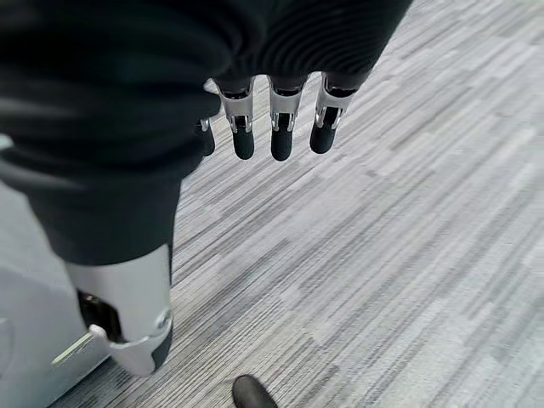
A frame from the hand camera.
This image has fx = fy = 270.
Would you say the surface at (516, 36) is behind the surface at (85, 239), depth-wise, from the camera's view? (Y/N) Y.
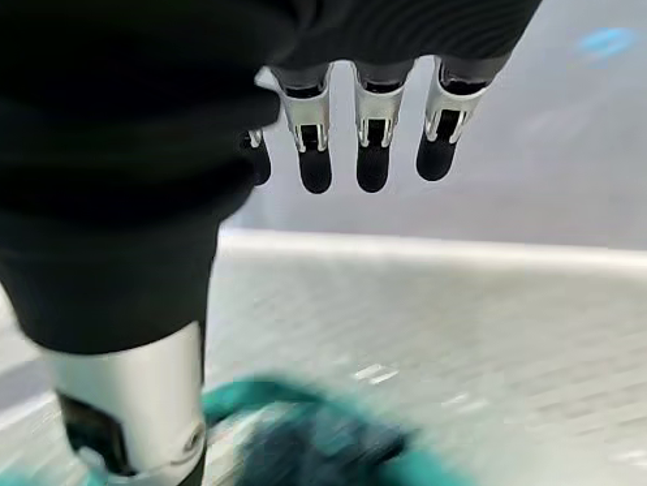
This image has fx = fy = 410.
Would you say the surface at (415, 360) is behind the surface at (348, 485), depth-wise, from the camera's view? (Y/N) Y.
